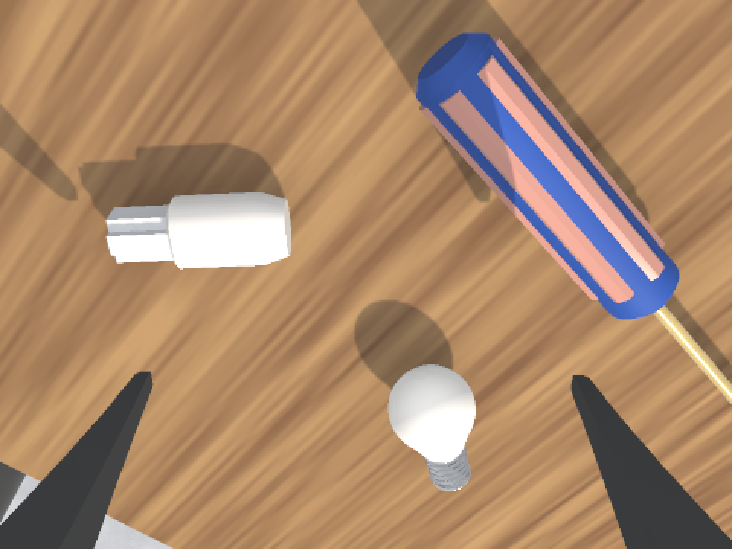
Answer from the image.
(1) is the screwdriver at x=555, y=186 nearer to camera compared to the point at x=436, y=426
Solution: yes
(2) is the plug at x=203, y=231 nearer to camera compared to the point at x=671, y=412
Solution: yes
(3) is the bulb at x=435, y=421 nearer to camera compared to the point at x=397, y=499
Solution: yes
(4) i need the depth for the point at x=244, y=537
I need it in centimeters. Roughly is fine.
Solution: 24
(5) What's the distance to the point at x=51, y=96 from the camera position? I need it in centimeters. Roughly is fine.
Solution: 16
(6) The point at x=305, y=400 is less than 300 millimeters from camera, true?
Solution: yes
